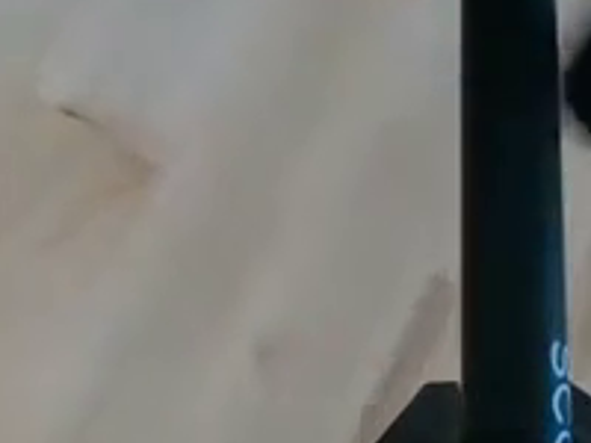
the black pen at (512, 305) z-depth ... 84 millimetres.
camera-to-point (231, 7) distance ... 307 millimetres.
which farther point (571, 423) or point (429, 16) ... Point (429, 16).
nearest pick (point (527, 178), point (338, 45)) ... Point (527, 178).
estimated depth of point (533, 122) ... 90 millimetres.
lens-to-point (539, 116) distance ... 90 millimetres.
